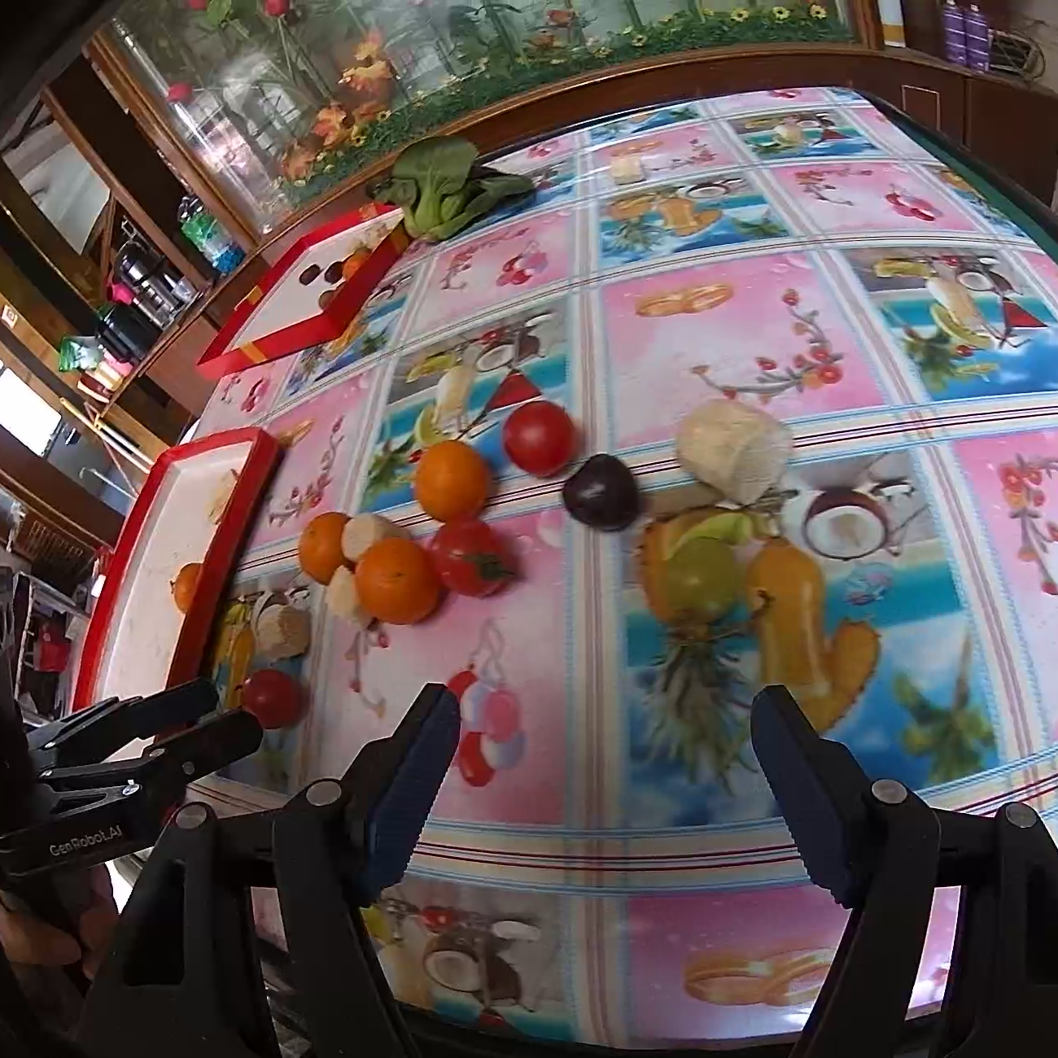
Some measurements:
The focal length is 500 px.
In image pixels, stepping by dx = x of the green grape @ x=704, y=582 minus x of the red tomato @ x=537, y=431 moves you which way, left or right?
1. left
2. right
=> 2. right
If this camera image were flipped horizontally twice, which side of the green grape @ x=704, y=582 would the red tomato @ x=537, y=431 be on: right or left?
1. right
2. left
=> 2. left
